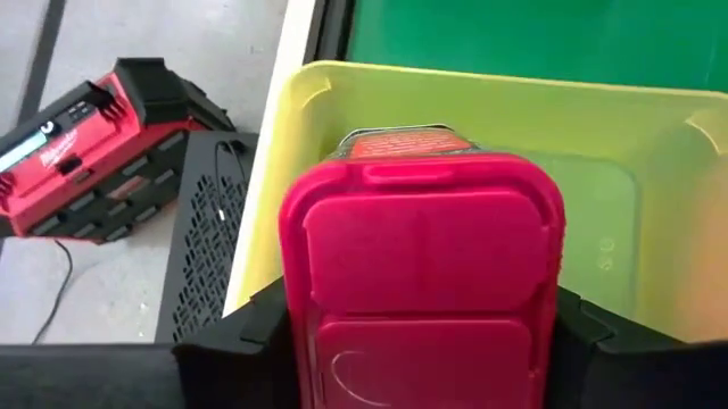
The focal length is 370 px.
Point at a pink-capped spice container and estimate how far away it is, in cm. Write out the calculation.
Position in the image: (423, 217)
Edges: (284, 266), (559, 266)
Apparent span = 559 - 284 = 275 px
Physical span ≈ 5.0 cm
Depth = focal length * physical span / apparent span = 370 * 5.0 / 275 = 6.7 cm
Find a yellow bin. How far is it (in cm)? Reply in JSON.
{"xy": [626, 142], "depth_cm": 17.8}
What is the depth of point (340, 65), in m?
0.16
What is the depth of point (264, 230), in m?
0.15
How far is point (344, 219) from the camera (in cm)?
6.4
